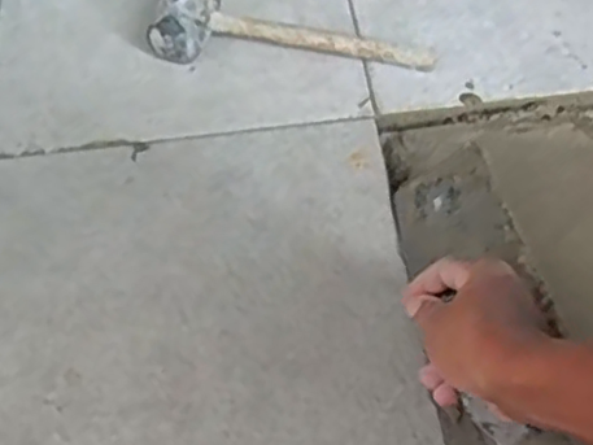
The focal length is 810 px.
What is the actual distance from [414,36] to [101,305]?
43.4 centimetres

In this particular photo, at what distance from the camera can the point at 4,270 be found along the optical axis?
70.6cm

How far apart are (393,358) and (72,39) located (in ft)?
1.751

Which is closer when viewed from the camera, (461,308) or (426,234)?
(461,308)

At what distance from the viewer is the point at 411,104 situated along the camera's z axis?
80.9 cm

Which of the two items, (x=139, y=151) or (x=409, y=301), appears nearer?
(x=409, y=301)

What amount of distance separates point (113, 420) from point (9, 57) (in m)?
0.477

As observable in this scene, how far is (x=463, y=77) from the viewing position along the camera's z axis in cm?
83.4

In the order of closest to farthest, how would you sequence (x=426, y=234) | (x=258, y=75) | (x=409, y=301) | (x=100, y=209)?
(x=409, y=301), (x=426, y=234), (x=100, y=209), (x=258, y=75)

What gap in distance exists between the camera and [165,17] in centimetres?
84.0

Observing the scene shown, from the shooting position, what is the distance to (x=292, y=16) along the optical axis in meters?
0.923

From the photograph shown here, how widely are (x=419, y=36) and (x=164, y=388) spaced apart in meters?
0.467

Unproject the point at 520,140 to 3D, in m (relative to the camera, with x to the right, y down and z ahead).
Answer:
(0.209, -0.076, 0.749)

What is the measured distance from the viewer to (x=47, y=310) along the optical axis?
26.65 inches

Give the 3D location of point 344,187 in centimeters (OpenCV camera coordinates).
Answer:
(4.4, -3.2, 74.0)

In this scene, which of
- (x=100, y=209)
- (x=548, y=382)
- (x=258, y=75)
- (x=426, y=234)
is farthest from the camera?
(x=258, y=75)

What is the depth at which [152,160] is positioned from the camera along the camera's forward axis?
2.572 feet

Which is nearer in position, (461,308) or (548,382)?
(548,382)

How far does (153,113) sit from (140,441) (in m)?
0.362

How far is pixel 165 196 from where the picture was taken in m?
0.753

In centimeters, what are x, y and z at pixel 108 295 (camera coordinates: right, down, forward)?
(-15.9, 6.2, 68.5)

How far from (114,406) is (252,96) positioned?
35.9 cm

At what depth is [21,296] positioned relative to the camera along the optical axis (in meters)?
0.688
